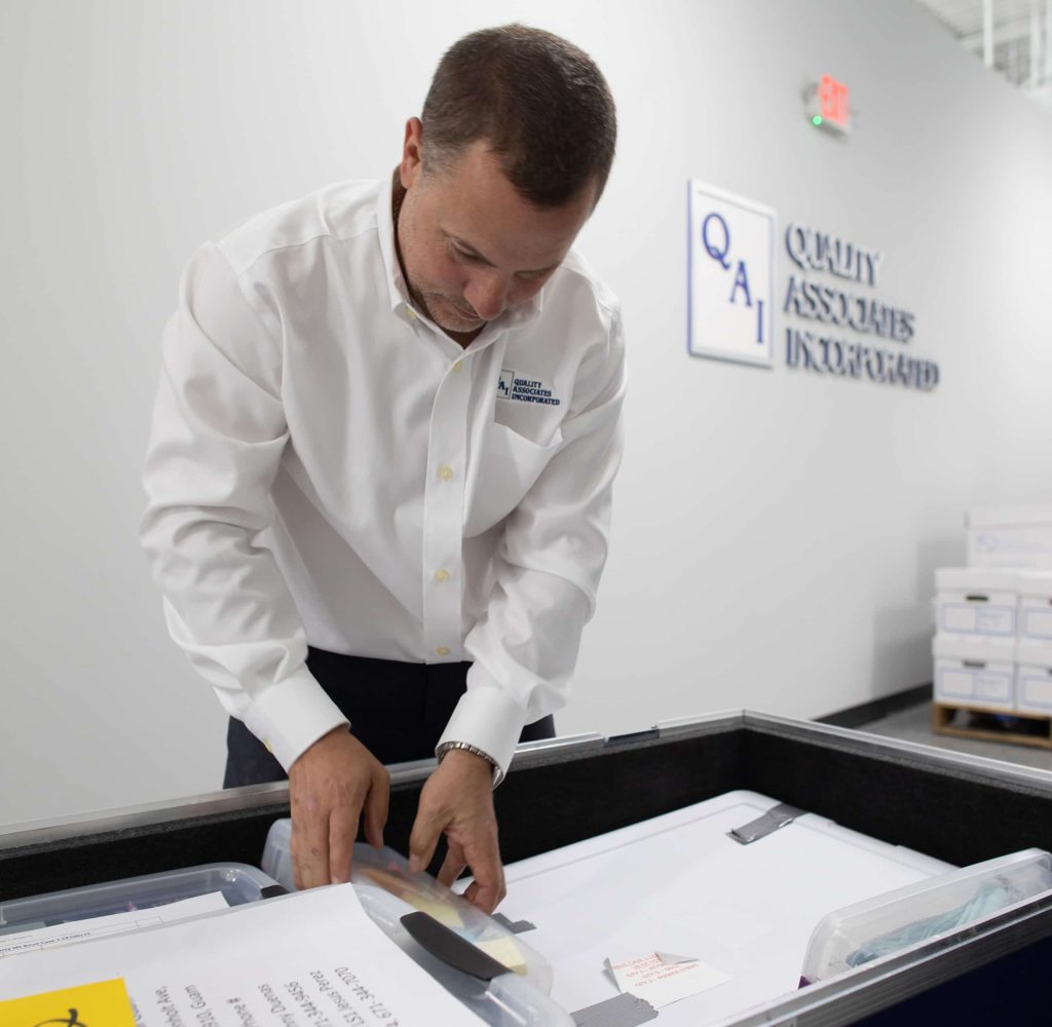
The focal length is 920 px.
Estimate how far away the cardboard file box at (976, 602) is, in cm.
378.5
